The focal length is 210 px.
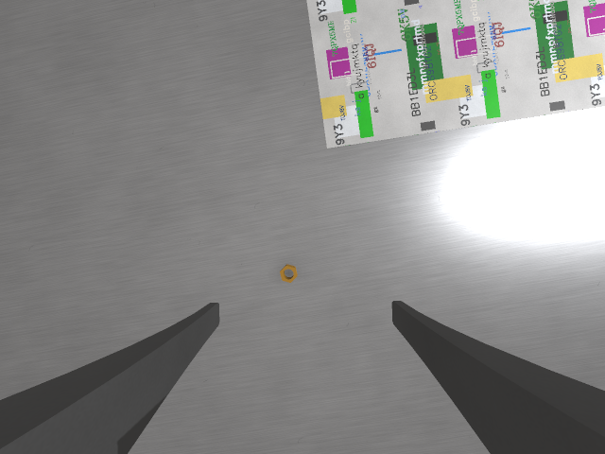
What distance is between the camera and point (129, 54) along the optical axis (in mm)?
180

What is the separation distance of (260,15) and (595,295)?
0.358 metres

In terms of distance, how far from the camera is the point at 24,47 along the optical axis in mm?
183

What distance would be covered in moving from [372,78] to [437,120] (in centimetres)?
6.3

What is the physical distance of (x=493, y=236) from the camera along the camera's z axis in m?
0.172

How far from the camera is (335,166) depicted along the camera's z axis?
0.576ft

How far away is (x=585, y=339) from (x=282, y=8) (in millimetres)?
369

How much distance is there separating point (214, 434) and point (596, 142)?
0.401 m

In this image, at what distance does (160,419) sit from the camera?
185mm

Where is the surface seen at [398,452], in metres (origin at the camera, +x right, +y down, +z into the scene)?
(0.081, 0.191, 0.178)

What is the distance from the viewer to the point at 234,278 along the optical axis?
18.0 cm

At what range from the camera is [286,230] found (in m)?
0.178

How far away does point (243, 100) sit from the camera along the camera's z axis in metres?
0.177

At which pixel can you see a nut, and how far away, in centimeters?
(288,278), 17.4 centimeters

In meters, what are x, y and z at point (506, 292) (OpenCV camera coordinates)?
(0.168, 0.054, 0.173)
